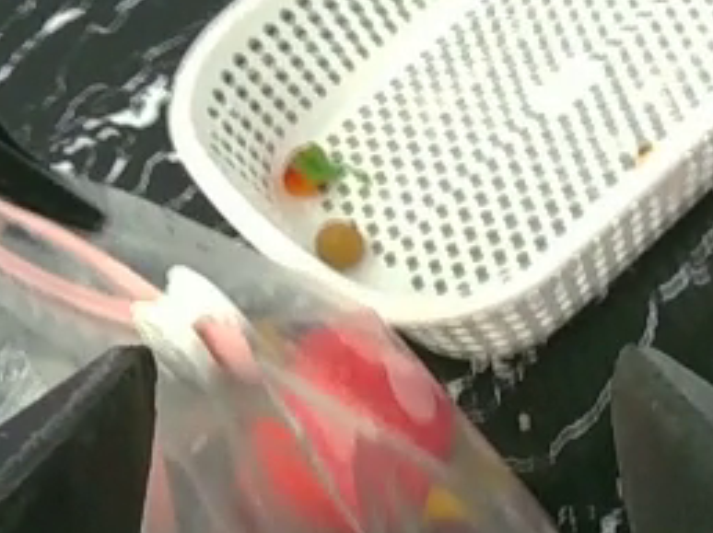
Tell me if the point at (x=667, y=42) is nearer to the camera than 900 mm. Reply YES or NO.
YES.
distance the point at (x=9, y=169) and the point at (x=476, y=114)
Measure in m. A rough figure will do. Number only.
0.36
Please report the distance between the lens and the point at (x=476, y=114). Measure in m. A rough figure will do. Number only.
0.57
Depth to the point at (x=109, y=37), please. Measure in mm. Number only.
711
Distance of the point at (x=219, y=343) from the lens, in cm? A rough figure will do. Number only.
23
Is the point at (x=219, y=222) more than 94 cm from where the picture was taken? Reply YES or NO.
NO.
